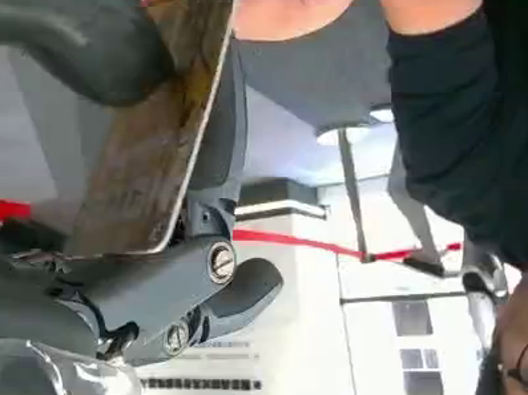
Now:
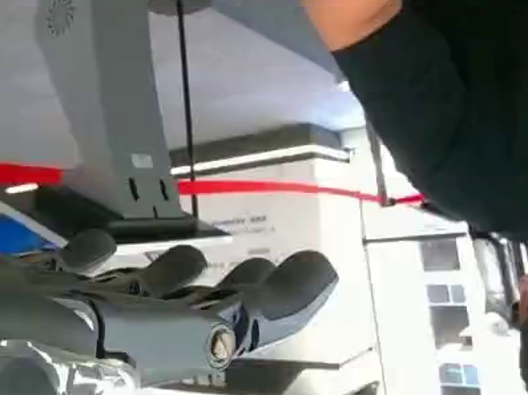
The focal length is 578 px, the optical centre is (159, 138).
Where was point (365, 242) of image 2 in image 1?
[342, 302]
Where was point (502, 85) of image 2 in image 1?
out of view
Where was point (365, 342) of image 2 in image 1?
out of view
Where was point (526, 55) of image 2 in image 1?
out of view
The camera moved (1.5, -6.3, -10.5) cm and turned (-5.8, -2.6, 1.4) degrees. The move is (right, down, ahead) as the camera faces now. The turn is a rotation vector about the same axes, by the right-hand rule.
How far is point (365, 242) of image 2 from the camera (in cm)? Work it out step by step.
In image 1: (342, 302)
Lens distortion: small
With the camera's turn undone = (342, 302) rotated by (5.8, 2.6, -1.4) degrees = (370, 238)
Parallax in x = 370 - 365 = 5 px, too small to triangulate
Estimated depth ≈ 565.8 cm
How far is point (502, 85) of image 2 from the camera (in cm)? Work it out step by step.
In image 1: out of view, so can't triangulate
Estimated depth ≈ 69.7 cm
